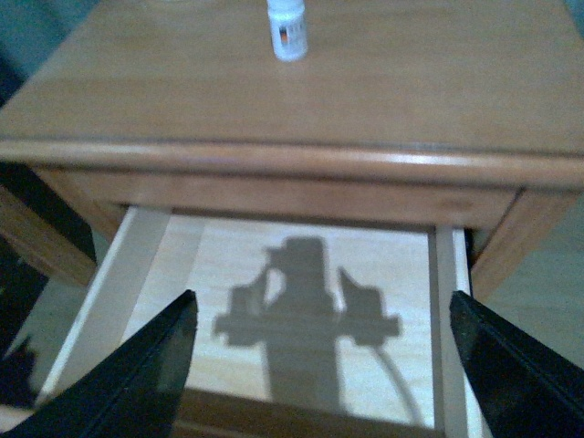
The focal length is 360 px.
Prompt: how about point (430, 288), is it farther than 750 mm from the camera
(Y/N)
Response: N.

Prompt: Which is farther from the spot the photo was taken from, point (224, 85) or point (115, 17)?
Response: point (115, 17)

Prompt: How far does point (405, 417) lie from the point of view of this shot? I need it in mm. Digits only.
Response: 327

Prompt: Determine whether point (124, 234) or point (498, 99) is closer to the camera.
Response: point (498, 99)

Prompt: Looking at this photo, what's the depth of point (520, 301)? I need it in mm. Digits only.
Response: 675

